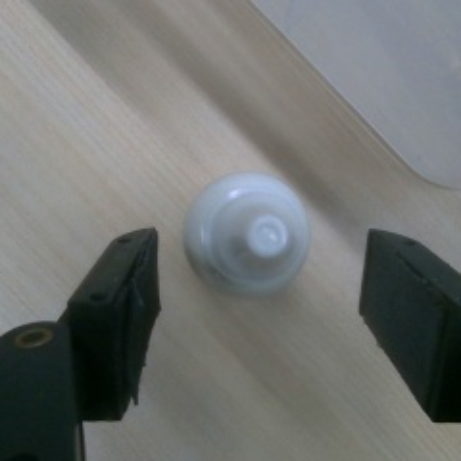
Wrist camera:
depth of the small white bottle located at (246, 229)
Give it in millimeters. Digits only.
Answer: 138
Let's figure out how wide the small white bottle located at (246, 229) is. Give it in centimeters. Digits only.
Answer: 4.3
